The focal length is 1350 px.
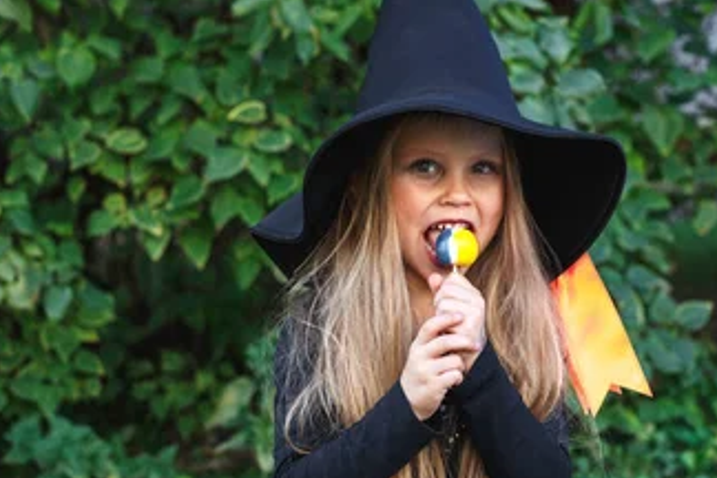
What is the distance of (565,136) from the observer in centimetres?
202

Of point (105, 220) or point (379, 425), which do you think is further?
point (105, 220)

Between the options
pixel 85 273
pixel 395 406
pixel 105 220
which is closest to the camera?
pixel 395 406

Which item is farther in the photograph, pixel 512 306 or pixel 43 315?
pixel 43 315

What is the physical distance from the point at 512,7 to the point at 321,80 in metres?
0.55

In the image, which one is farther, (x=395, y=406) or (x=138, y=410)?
(x=138, y=410)

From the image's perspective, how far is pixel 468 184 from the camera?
2.10 metres

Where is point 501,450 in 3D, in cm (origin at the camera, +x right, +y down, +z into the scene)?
(21, 31, 193)

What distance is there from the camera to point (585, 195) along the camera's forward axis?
222cm

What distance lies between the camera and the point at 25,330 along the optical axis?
3.71 m

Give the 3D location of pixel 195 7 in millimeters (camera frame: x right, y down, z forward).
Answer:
(-438, -625, 3697)

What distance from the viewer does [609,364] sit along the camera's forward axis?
89.8 inches

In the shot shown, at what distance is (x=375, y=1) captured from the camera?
345cm

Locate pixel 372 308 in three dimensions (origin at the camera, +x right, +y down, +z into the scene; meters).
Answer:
(0.02, 0.11, 2.10)

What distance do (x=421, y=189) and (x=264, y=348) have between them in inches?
66.1

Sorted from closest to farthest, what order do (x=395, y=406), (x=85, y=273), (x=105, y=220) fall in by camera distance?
(x=395, y=406)
(x=105, y=220)
(x=85, y=273)

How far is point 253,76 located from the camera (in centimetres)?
351

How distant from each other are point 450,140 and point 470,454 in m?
0.49

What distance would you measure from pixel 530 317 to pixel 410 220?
26cm

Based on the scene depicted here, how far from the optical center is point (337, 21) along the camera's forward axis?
11.0 ft

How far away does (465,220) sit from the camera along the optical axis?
2074mm

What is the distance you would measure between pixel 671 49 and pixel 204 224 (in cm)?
149

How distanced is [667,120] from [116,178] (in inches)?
58.6
